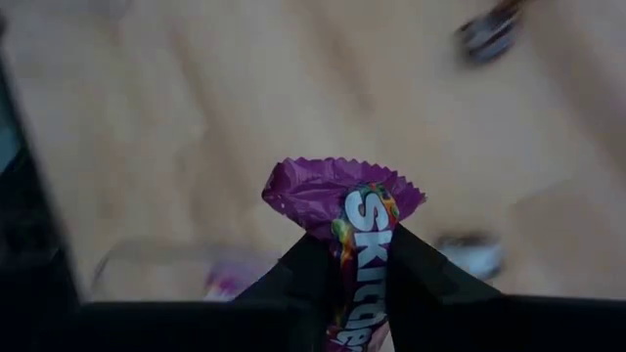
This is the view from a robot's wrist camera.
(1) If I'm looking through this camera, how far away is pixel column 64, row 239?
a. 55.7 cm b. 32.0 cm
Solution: b. 32.0 cm
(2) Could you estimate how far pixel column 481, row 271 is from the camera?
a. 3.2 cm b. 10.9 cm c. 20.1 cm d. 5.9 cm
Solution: c. 20.1 cm
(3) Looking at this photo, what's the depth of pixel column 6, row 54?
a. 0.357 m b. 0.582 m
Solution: a. 0.357 m
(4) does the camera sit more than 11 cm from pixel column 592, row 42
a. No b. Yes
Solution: b. Yes
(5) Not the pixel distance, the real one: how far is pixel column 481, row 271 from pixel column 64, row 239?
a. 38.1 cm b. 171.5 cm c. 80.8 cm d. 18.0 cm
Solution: a. 38.1 cm
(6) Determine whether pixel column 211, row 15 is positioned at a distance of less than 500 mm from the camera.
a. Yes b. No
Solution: a. Yes
